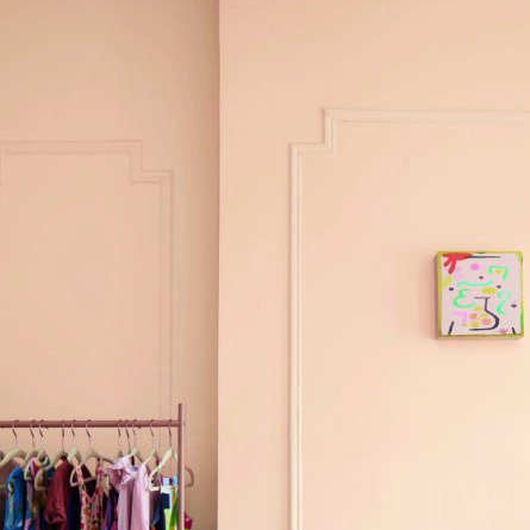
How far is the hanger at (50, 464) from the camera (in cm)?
301.4
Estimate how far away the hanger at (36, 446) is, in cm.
310.7
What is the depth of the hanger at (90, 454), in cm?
300.9
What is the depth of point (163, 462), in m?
2.99
